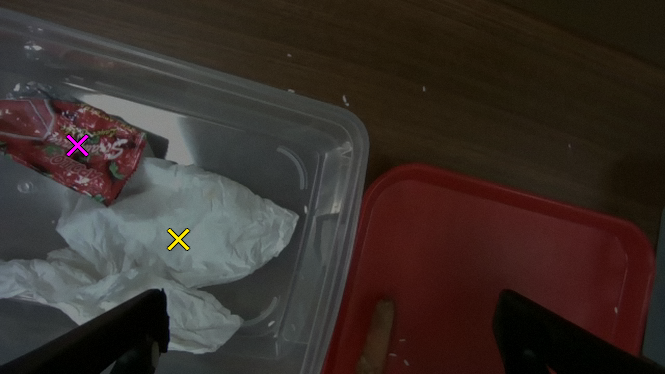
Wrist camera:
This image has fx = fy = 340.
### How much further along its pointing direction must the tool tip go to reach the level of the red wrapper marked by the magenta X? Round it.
The along-axis distance from the fingertips to the red wrapper marked by the magenta X works out to 15 cm.

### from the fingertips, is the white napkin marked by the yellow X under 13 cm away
no

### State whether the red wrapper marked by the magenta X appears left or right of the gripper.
The lateral correction needed for the red wrapper marked by the magenta X is to the left.

